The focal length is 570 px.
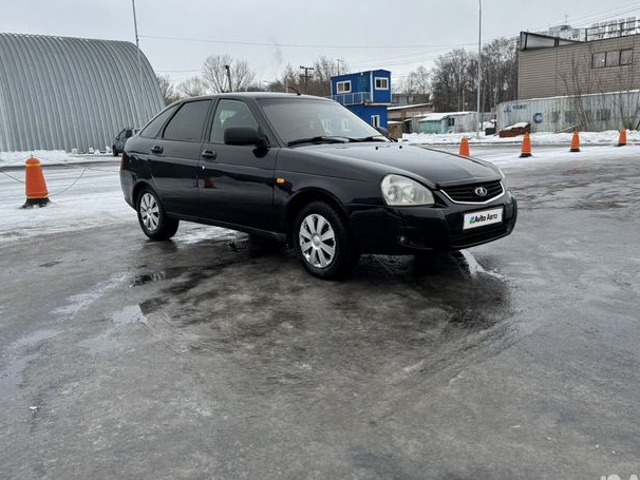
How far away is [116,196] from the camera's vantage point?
38.6 feet

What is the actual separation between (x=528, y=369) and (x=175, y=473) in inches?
77.4

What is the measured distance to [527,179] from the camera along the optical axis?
12893 mm

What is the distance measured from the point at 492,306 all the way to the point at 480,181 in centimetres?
117

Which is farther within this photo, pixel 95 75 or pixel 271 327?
pixel 95 75

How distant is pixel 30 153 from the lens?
33348 millimetres

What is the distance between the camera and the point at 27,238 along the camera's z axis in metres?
7.61

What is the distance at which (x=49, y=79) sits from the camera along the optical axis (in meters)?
36.7

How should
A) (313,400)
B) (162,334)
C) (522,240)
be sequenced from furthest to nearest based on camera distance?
(522,240)
(162,334)
(313,400)

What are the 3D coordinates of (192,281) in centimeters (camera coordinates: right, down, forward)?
(-116, 38, 523)

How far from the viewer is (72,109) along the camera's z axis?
121ft

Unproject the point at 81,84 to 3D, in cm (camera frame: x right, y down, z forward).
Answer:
(-1586, -1034, 3786)

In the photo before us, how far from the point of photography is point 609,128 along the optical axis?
3945 cm

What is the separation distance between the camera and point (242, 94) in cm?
608

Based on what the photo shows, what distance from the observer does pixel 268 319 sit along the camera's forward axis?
13.6ft

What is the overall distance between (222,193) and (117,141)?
98.3 ft

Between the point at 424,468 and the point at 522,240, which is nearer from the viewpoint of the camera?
the point at 424,468

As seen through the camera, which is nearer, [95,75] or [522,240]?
[522,240]

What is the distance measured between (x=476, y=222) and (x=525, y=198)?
18.6 ft

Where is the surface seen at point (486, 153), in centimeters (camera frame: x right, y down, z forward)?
(696, -363, 2370)

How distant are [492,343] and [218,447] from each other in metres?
1.88

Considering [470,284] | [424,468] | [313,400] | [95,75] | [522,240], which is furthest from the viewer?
[95,75]

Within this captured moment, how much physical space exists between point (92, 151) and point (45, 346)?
3638 centimetres
